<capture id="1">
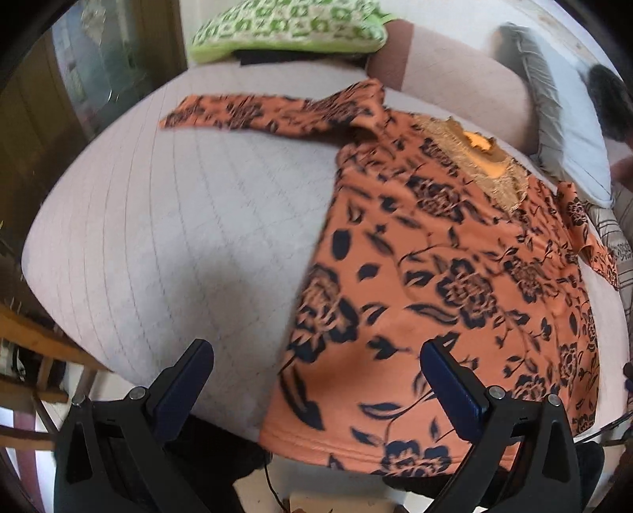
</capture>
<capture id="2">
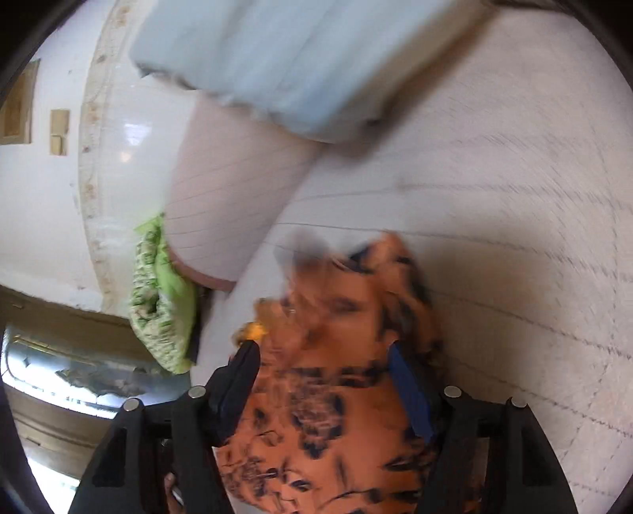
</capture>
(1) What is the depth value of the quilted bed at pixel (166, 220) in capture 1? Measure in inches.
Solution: About 8.0 inches
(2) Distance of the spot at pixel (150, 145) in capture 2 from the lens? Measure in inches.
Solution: About 18.3 inches
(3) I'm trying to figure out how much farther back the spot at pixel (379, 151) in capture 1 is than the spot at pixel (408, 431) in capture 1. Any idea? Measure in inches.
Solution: About 5.4 inches
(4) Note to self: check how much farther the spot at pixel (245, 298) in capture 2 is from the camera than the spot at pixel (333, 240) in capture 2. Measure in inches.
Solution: About 6.3 inches
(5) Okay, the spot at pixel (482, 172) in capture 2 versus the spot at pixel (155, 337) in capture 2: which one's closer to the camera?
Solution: The spot at pixel (482, 172) in capture 2
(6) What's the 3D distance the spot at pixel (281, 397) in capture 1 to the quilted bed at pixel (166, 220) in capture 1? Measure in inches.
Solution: About 7.6 inches
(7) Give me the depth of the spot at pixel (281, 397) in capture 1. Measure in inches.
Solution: About 5.5 inches
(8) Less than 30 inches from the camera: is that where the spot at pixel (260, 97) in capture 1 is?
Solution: Yes
